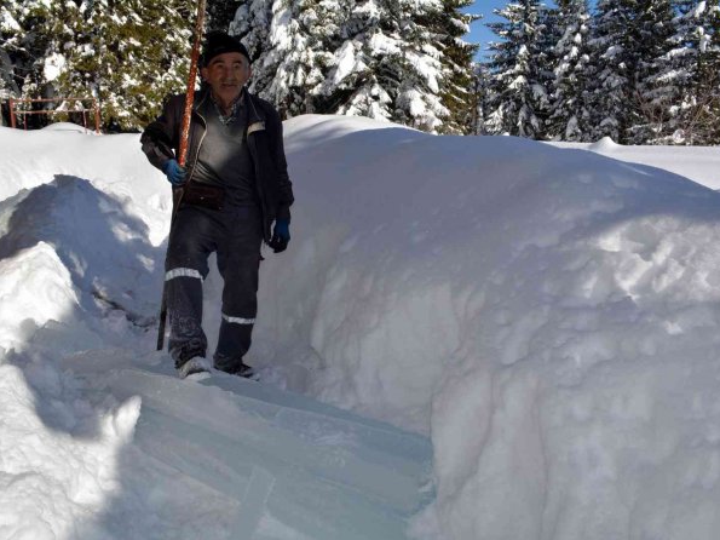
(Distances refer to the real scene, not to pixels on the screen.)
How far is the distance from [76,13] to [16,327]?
18490mm

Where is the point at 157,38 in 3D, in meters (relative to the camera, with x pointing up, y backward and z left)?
(8.23, -20.90, 7.18)

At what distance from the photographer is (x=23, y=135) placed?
10.4 metres

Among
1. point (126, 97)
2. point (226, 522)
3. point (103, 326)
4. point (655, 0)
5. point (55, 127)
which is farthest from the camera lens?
point (655, 0)

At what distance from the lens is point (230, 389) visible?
9.56 feet

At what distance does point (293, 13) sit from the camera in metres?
17.2

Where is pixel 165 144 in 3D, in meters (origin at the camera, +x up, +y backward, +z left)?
(0.73, -3.45, 1.14)

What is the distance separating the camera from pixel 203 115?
3.39 meters

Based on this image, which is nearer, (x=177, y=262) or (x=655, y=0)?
(x=177, y=262)

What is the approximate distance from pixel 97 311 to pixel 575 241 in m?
3.25

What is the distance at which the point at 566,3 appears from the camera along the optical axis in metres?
32.5

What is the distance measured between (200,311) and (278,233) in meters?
0.70

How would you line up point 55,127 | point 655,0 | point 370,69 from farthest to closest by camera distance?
point 655,0, point 370,69, point 55,127

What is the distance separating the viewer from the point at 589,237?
2.49 meters

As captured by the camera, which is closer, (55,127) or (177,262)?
(177,262)

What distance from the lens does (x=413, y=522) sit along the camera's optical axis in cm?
217

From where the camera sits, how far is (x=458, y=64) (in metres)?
23.5

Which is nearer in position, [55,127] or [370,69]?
[55,127]

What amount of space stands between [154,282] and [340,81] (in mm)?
12500

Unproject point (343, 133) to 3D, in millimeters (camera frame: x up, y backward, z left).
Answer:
(1283, -5599, 162)

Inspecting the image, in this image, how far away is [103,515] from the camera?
80.8 inches

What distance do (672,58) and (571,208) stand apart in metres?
26.9

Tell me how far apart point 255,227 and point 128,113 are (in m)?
17.9
